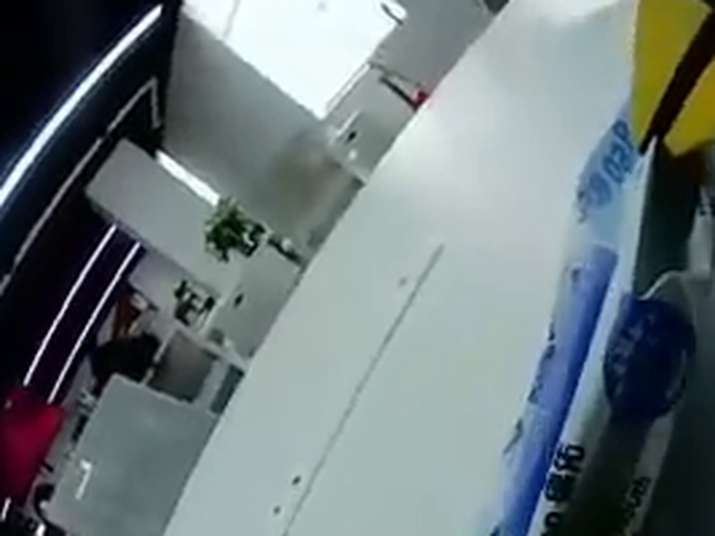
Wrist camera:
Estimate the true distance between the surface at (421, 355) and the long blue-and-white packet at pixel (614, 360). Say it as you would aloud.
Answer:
Eleven inches
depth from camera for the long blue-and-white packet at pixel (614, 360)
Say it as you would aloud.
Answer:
Five inches
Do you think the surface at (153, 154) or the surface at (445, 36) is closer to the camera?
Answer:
The surface at (445, 36)
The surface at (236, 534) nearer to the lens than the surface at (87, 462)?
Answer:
Yes
